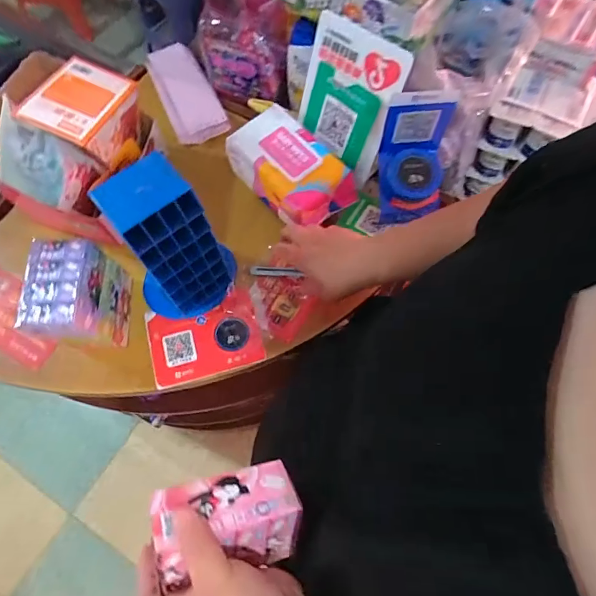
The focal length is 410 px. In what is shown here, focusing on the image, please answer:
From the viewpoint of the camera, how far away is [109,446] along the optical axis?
1418mm

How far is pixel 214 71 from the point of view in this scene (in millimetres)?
719

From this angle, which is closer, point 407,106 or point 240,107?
point 407,106

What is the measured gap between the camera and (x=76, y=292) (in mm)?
470

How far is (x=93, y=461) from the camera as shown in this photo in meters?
1.382

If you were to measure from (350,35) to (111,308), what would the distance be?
1.606 feet

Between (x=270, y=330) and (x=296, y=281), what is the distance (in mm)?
89

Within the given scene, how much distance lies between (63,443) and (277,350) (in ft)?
3.761

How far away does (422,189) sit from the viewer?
23.81 inches

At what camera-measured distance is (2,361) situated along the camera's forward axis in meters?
0.578

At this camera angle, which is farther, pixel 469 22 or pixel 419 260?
pixel 469 22

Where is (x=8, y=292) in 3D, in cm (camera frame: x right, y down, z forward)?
(-43.6, -0.7, 61.3)

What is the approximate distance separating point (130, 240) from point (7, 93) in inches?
13.43

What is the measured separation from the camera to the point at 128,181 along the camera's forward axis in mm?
430

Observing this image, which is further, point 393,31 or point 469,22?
point 469,22

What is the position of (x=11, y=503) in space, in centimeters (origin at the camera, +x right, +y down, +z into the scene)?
(-125.8, 90.3, 176.7)

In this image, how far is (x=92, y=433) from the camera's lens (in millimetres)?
1388

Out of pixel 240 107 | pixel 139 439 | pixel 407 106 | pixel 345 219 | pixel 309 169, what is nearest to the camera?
pixel 407 106

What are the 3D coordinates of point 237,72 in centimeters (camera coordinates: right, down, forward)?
(-10.3, -38.3, 70.6)

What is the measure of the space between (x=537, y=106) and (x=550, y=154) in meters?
0.300

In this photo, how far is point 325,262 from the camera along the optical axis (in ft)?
1.706

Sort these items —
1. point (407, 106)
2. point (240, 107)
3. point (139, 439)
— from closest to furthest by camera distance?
point (407, 106), point (240, 107), point (139, 439)

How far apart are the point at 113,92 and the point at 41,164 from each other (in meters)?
0.145
